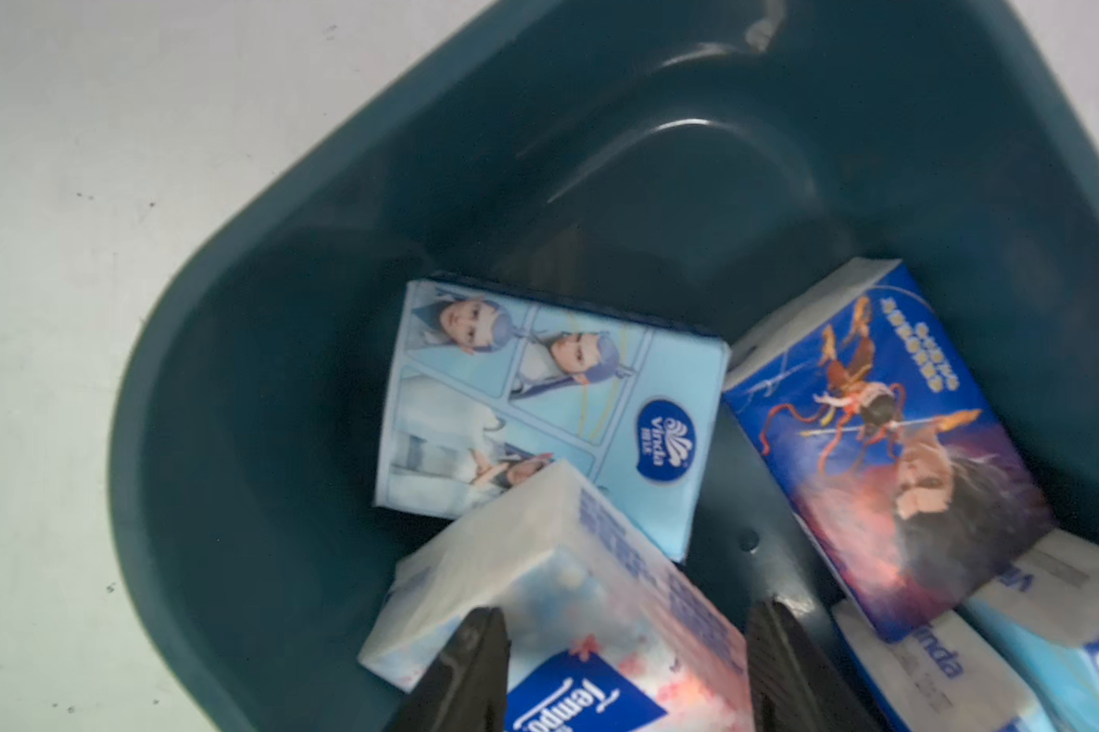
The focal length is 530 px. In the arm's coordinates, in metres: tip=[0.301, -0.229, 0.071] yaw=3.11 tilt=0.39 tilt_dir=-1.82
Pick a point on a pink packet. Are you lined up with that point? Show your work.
Pink packet: pixel (617, 700)
Going straight down, the gripper lands at: (611, 611)
Error right in the image: about 0.002 m
Error up in the image: about -0.023 m
Image right, in the arm's axes = (cos(yaw), sin(yaw)) = (cos(3.11), sin(3.11)) = (-1.000, 0.032)
Image up, in the arm's axes = (-sin(yaw), cos(yaw)) = (-0.032, -1.000)
Move = error right * image right + error up * image up = 0.002 * (-1.000, 0.032) + (-0.023) * (-0.032, -1.000) = (-0.001, 0.023) m
Target = tip + move = (0.301, -0.229) + (-0.001, 0.023) = (0.300, -0.206) m
Distance to move = sqrt((-0.001)^2 + 0.023^2) = 0.023 m
Lined up (within 0.02 m)? 0.023 >= 0.02, so no
